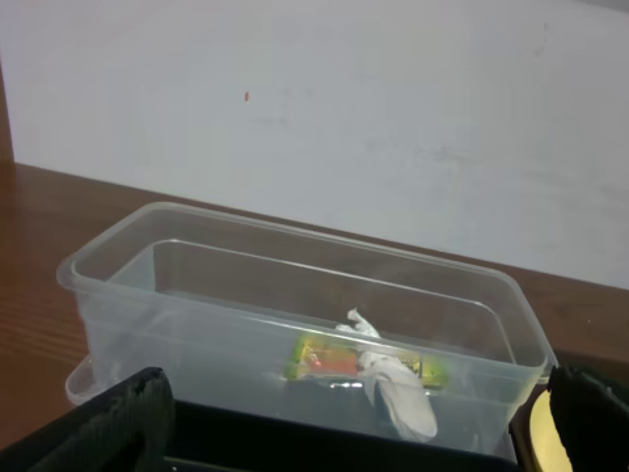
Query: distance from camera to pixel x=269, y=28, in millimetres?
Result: Roughly 541 millimetres
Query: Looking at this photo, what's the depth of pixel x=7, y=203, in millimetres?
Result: Roughly 557 millimetres
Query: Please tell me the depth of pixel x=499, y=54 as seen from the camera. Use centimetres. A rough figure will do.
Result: Roughly 50 centimetres
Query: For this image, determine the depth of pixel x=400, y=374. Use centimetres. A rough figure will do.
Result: Roughly 26 centimetres
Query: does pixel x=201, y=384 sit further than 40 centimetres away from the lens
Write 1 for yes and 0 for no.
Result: 0
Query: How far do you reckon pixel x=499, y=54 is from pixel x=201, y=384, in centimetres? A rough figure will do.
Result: Roughly 49 centimetres
